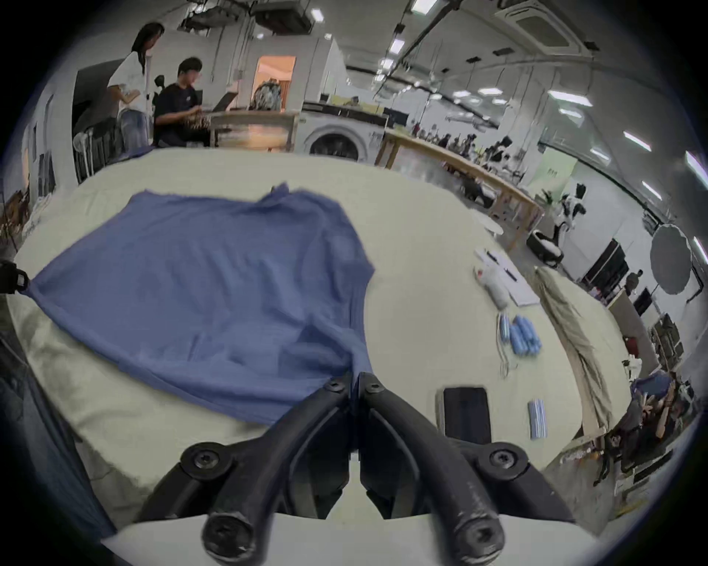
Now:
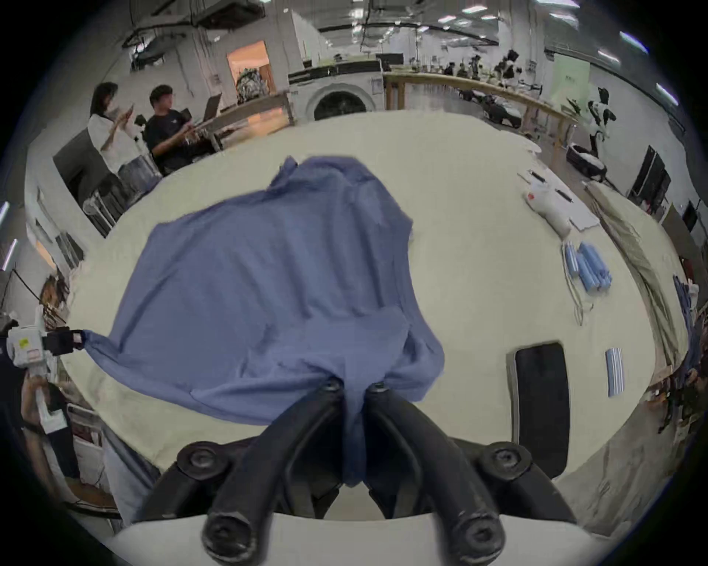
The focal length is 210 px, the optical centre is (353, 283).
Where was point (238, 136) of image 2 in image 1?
[235, 139]
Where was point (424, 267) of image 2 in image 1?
[377, 309]
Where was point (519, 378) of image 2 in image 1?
[446, 409]
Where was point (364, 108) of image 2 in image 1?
[356, 156]
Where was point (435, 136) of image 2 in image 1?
[411, 202]
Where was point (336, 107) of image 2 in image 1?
[332, 145]
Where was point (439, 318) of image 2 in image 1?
[382, 351]
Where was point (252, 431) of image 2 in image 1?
[201, 417]
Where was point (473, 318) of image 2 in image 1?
[411, 357]
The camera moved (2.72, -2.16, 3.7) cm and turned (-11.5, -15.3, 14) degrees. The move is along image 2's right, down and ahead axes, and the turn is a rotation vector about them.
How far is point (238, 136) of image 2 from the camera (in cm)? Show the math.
In image 1: (235, 139)
Lens distortion: too large to triangulate
Depth by eye ≈ 141.8 cm
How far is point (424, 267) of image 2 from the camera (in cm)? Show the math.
In image 1: (377, 309)
Lens distortion: small
With the camera's turn undone = (377, 309) rotated by (11.5, 15.3, -14) degrees = (437, 253)
Parallax in y = 253 − 267 = -14 px
Pixels from centre = 253 − 283 = -30 px
Depth = (focal length × move down − pixels from centre × move ahead) ÷ parallax = (210 × (-2.16) − (-30) × 3.7) ÷ (-14) = (-453.6 − (-111)) ÷ (-14) = -342.6 ÷ (-14) = 24.5 cm
